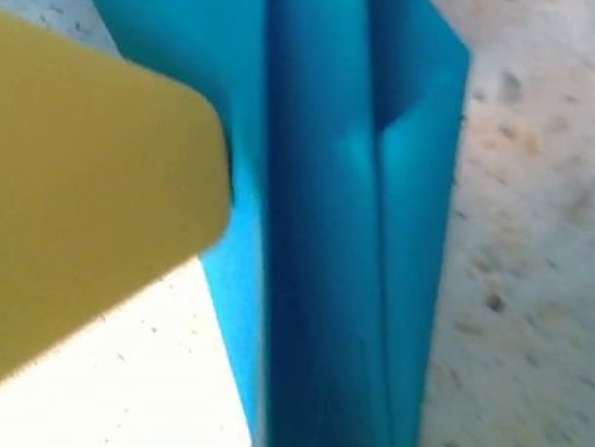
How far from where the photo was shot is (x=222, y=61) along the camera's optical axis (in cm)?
9.3

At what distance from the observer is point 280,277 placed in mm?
92

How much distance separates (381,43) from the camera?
79 millimetres

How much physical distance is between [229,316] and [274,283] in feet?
0.05

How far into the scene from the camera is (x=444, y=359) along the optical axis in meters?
0.08

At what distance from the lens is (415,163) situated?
0.08m

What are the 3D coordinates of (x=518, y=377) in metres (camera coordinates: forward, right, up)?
(0.074, 0.027, -0.019)

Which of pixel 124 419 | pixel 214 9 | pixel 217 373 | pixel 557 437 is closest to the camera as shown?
pixel 557 437

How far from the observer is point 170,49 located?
10.0 centimetres

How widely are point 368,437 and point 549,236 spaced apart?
0.129 ft

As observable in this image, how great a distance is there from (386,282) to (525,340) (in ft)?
0.06

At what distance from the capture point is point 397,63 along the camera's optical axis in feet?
0.26

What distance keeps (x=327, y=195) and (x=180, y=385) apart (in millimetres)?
64

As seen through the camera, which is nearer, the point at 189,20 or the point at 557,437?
the point at 557,437

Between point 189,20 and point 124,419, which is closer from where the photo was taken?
point 189,20

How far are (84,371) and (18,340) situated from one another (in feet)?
0.41

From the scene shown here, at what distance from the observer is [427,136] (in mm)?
78

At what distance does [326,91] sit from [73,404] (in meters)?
0.13

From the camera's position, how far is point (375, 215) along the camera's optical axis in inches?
3.20

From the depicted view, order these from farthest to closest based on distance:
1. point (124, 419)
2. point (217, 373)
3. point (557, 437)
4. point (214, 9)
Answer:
1. point (124, 419)
2. point (217, 373)
3. point (214, 9)
4. point (557, 437)

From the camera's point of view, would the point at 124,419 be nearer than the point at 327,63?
No

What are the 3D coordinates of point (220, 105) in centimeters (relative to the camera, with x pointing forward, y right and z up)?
(9.4, -1.2, 1.9)

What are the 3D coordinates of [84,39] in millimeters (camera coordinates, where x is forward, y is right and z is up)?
(136, -50, 43)
